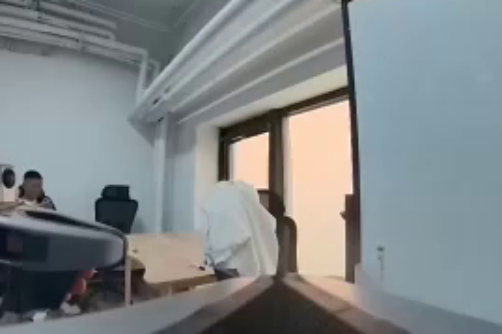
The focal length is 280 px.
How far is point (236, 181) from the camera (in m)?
1.383
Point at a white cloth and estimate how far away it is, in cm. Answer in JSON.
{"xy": [239, 228], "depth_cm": 118.8}
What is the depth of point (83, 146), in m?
2.780
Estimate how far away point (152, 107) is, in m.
2.812
